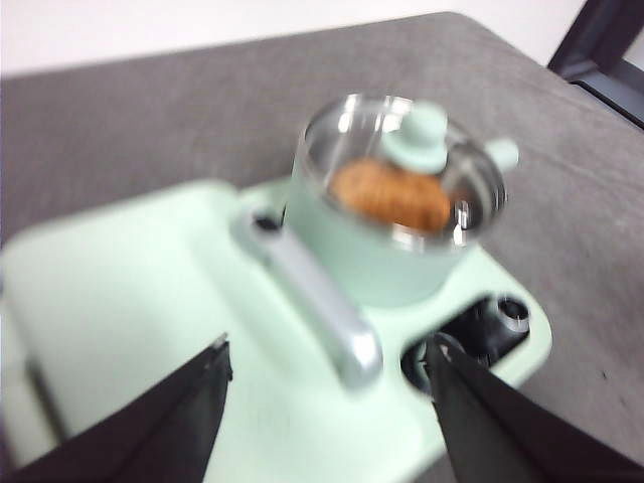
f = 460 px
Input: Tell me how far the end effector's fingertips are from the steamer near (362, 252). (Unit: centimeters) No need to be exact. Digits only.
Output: 18
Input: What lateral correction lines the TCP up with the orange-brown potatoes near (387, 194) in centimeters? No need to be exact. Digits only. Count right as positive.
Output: 4
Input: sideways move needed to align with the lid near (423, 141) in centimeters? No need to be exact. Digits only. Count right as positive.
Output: 6
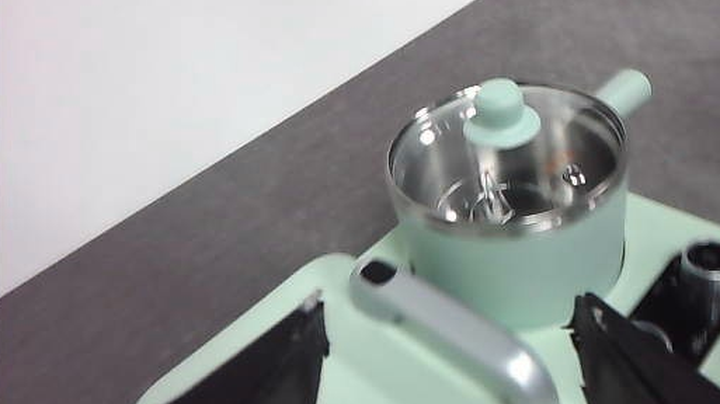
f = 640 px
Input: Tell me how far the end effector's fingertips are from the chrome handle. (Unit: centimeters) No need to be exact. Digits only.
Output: 21
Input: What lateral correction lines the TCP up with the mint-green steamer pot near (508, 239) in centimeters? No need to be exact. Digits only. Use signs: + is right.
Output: 3
